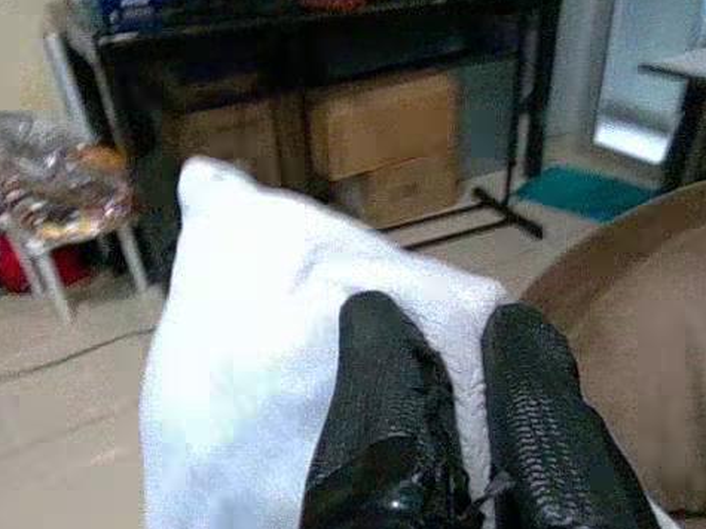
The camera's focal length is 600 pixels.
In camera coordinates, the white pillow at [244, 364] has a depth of 117 millimeters.
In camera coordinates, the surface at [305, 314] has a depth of 117 millimeters.
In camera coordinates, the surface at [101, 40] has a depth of 1343 millimeters.
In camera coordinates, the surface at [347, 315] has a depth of 86 millimeters.
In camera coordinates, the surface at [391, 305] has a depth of 85 millimeters.
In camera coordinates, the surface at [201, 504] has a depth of 109 millimeters.
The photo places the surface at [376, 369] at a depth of 71 millimeters.
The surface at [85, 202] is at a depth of 1488 millimeters.
